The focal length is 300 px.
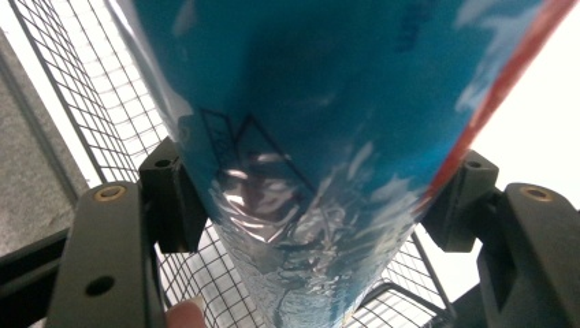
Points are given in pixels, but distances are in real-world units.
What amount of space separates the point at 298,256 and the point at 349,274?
2.0 centimetres

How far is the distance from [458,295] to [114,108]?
349 mm

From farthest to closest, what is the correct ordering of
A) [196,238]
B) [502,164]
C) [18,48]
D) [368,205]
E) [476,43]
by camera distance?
1. [502,164]
2. [18,48]
3. [196,238]
4. [368,205]
5. [476,43]

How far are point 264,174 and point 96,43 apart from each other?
243 millimetres

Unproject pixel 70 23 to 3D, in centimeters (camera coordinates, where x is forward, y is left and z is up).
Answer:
(22.6, 16.9, 10.8)

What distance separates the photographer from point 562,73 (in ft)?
1.102

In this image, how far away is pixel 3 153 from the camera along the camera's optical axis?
2.496ft

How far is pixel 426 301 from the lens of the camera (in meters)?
0.285

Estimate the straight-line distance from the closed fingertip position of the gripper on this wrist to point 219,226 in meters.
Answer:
0.042

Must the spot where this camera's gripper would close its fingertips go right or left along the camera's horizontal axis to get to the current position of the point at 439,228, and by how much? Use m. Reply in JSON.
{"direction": "right", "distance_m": 0.041}

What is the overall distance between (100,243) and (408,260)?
0.278 meters

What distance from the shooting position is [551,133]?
1.071 ft

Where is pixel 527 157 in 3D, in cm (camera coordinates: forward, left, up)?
(31.6, -25.5, 0.7)

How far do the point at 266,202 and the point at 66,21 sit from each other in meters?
0.261

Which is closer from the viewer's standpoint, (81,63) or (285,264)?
(285,264)

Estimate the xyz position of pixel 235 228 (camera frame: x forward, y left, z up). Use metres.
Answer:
(0.075, 0.014, -0.016)

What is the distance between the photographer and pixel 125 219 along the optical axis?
0.217 ft

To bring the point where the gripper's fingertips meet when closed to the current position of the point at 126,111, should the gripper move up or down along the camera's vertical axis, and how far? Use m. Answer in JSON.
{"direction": "up", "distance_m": 0.036}

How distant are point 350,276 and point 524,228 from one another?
0.046 metres

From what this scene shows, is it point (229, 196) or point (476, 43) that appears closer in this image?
point (476, 43)

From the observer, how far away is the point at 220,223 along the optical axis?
3.08 inches

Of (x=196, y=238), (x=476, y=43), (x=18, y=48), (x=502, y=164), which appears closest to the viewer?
(x=476, y=43)

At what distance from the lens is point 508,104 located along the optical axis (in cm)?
31.5

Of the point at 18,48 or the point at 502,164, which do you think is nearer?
the point at 18,48

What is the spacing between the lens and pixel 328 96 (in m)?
0.043

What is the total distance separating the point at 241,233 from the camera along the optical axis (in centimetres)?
7.5

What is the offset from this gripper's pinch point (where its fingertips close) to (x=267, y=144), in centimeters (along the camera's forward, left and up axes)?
(-5.7, 0.9, -0.1)
